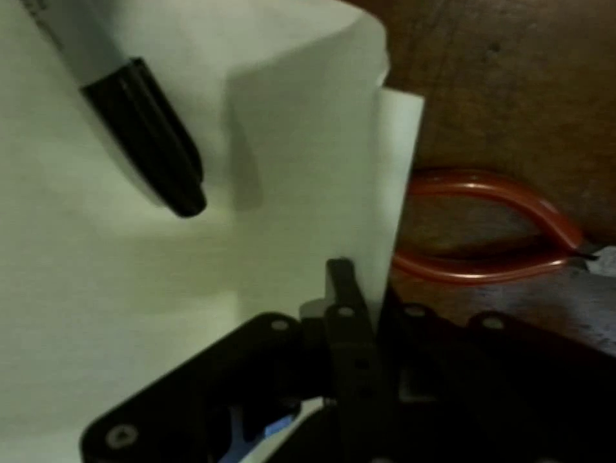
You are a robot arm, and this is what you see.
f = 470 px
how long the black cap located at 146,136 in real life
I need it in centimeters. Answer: Maybe 5.0 cm.
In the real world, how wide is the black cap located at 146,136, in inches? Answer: I'd put it at 0.8 in.
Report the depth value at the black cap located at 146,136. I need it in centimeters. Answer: I'd say 13.2 cm.
